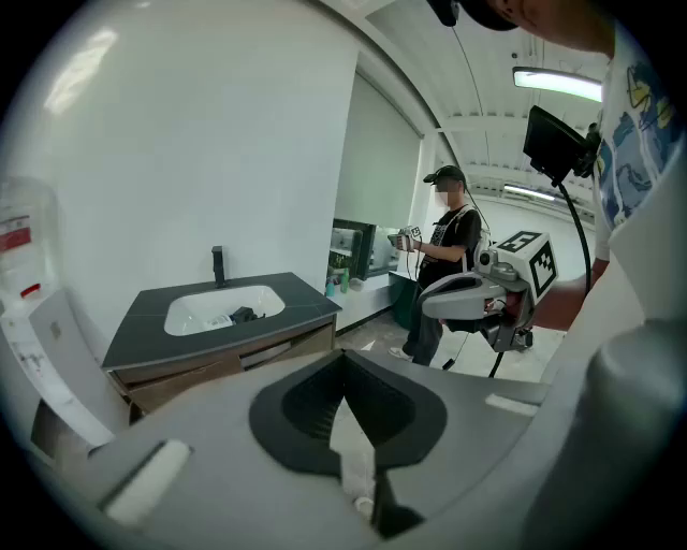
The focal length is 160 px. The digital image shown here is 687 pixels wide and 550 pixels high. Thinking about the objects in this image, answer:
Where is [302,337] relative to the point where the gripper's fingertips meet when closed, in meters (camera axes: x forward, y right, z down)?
(0.431, -0.160, 0.175)

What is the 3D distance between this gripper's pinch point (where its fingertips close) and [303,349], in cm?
51.3

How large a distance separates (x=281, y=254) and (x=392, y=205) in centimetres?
135.8

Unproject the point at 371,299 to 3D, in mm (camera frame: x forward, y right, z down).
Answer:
(1643, 276, 266)

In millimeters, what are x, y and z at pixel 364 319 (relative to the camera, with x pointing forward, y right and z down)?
(1724, 211, 506)

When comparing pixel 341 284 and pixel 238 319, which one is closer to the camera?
pixel 238 319

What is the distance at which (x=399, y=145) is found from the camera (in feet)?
4.735

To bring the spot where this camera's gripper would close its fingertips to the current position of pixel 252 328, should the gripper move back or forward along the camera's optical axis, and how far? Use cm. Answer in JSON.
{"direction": "forward", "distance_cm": 32.4}

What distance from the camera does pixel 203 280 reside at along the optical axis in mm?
624

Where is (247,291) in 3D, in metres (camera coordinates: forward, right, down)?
(0.692, -0.459, 0.086)

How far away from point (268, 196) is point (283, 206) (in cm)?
9.6

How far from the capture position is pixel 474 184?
9.186 ft

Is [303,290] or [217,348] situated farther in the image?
[303,290]

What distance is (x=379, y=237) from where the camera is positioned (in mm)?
1857

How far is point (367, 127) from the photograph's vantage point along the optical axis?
1.115 metres

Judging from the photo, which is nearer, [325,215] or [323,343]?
[323,343]

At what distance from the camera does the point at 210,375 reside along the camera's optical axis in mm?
335

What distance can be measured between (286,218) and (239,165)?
346 mm

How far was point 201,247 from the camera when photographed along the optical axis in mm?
581

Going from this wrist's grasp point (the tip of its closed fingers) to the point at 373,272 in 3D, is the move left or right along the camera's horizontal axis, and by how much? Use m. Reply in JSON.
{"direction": "right", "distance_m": 0.333}

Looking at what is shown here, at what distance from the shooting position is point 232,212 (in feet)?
2.066

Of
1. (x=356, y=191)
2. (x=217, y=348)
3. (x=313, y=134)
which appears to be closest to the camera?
(x=217, y=348)

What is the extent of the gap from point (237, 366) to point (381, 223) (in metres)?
1.651

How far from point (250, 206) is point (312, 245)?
1.389 ft

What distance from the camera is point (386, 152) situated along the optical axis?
1359 millimetres

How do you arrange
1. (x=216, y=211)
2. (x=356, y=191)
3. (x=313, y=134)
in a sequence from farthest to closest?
(x=356, y=191), (x=313, y=134), (x=216, y=211)

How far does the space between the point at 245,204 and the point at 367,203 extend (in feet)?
3.524
